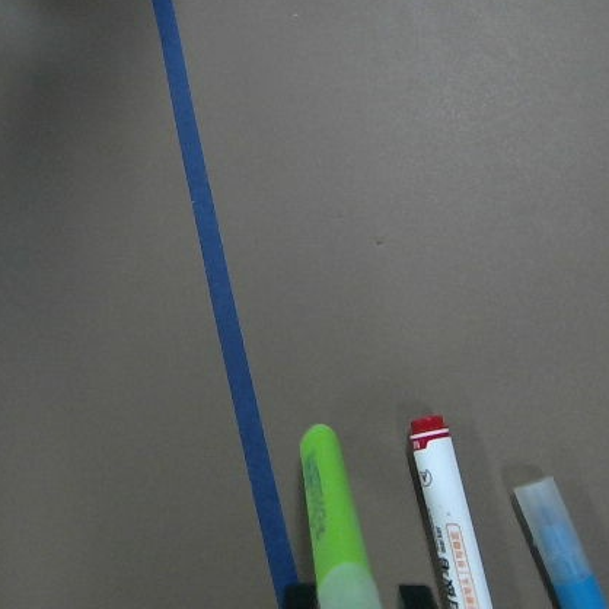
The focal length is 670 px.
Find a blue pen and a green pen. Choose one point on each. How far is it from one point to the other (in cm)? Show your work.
Blue pen: at (564, 558), depth ≈ 24.4 cm
Green pen: at (341, 558), depth ≈ 19.3 cm
Gap in the image plane ≈ 8.7 cm
Depth gap = 24.4 - 19.3 = 5.1 cm
Total distance = sqrt(gap in the image plane^2 + depth gap^2) = sqrt(8.7^2 + 5.1^2) = 10.1 cm
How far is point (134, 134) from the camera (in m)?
0.333
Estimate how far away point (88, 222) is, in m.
0.322
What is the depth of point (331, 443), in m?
0.271
